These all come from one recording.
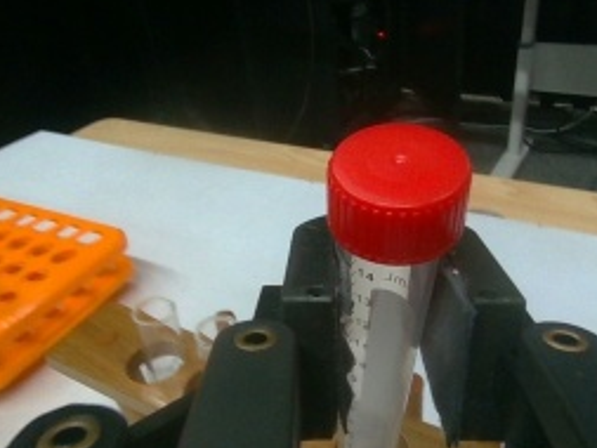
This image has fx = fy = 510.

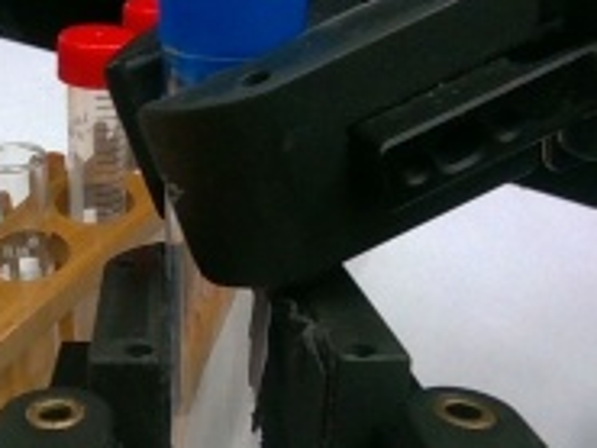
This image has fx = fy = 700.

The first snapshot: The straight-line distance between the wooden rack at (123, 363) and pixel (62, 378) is 14.2 centimeters.
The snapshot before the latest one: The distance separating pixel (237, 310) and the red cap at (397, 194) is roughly 28.7 centimeters.
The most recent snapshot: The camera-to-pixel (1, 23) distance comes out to 126.3 centimeters.
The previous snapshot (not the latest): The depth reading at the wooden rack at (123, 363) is 19.8 centimeters.
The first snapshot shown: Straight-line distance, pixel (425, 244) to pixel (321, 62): 161.6 centimeters.
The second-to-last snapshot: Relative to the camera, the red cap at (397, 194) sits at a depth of 6.7 centimeters.
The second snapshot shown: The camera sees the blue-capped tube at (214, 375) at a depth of 8.4 centimeters.
